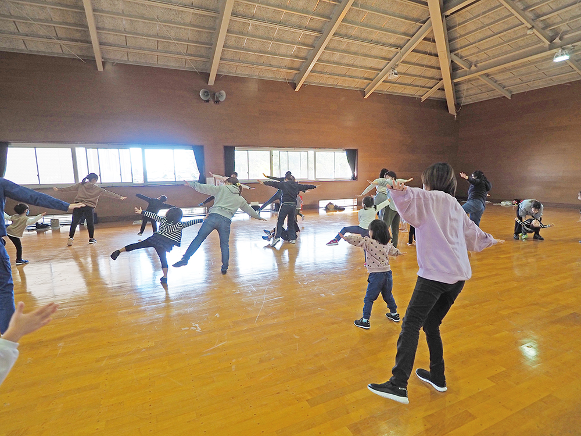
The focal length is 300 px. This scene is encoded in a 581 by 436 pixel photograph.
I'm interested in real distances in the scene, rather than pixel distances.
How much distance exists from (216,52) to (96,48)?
120 inches

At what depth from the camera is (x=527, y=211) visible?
236 inches

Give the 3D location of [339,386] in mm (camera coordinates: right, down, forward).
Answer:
(306, 1060, 1888)

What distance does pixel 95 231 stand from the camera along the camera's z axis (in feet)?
25.0

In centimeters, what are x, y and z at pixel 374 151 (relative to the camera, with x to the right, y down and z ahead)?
(361, -286, 1286)

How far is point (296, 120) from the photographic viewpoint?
11281 mm

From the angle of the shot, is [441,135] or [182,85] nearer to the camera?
[182,85]

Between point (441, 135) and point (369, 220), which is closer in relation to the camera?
point (369, 220)

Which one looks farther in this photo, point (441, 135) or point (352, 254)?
point (441, 135)

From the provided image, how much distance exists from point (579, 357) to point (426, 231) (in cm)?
171

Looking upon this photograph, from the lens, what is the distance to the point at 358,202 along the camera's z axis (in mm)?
12883

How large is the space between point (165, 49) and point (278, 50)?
133 inches

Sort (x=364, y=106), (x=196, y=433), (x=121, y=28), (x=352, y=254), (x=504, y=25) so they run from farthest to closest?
(x=364, y=106) > (x=504, y=25) > (x=121, y=28) > (x=352, y=254) > (x=196, y=433)

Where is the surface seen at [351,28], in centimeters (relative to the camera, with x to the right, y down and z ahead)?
(187, -577, 913)

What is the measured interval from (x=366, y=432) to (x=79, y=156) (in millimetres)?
10307

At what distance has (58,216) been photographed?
894 centimetres

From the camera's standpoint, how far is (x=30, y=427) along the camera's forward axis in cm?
159

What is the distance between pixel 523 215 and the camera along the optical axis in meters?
6.06

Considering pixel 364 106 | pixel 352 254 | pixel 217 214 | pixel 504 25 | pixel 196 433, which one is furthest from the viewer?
pixel 364 106

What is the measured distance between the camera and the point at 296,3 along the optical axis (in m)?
8.01

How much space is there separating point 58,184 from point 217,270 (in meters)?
7.35

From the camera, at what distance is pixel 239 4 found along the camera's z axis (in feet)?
25.3

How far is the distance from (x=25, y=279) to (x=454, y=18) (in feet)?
41.0
